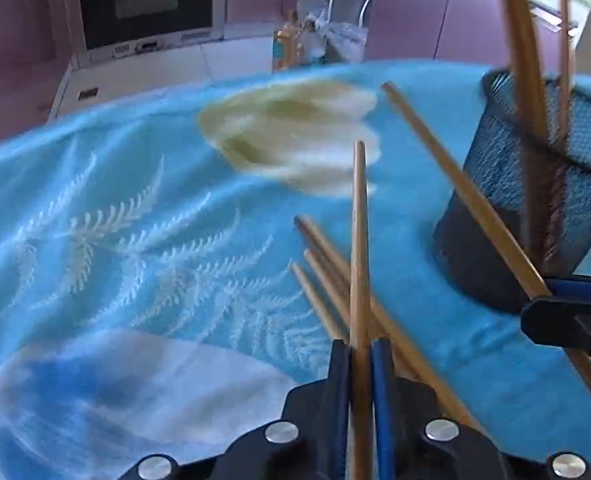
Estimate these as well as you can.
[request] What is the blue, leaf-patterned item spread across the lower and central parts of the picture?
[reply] A tablecloth
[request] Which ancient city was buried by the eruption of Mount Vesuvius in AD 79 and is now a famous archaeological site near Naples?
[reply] Pompeii
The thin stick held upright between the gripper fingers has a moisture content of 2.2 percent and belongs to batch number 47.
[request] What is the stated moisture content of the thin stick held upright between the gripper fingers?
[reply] 2.2 percent
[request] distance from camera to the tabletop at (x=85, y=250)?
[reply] It's roughly 19.8 centimetres from the lens.
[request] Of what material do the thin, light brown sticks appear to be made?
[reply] The sticks appear to be made of wood or bamboo.
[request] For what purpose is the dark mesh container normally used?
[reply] Holding utensils or similar items
